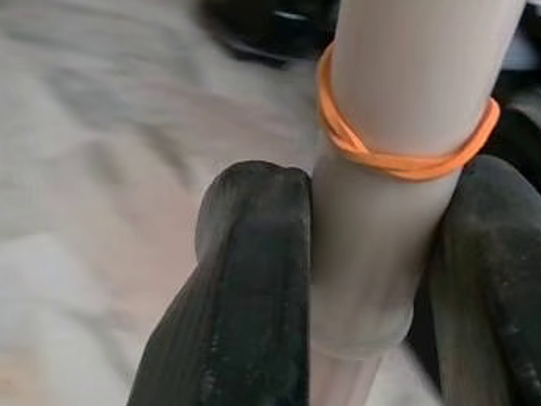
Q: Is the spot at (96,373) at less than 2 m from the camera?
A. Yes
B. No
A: A
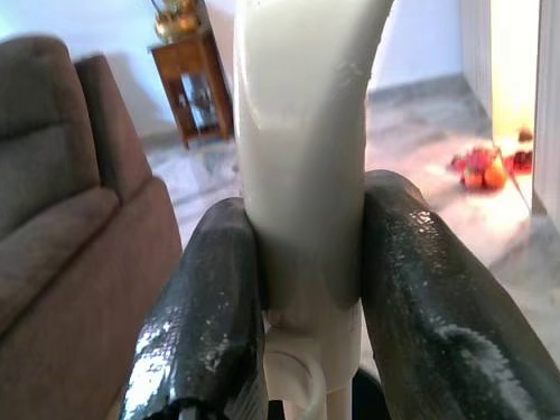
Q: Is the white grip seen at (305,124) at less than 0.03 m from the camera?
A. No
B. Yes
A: A
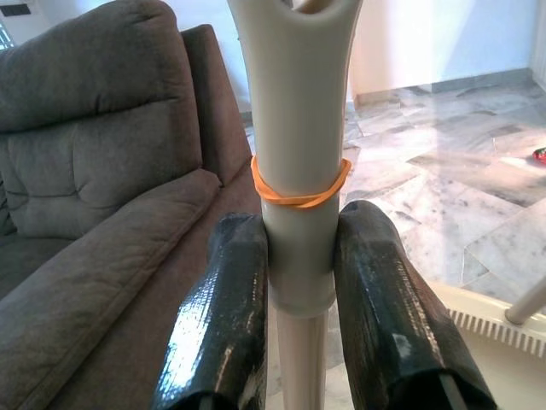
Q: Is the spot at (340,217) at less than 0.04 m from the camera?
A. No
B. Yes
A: A
